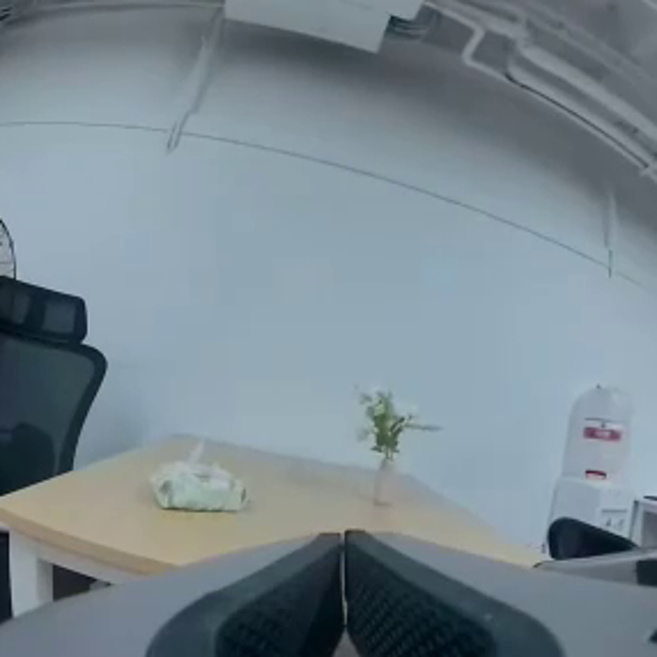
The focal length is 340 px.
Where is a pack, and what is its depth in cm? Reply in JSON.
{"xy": [196, 483], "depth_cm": 56.8}
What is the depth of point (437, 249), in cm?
158.7
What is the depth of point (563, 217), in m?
1.779
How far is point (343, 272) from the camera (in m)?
1.490
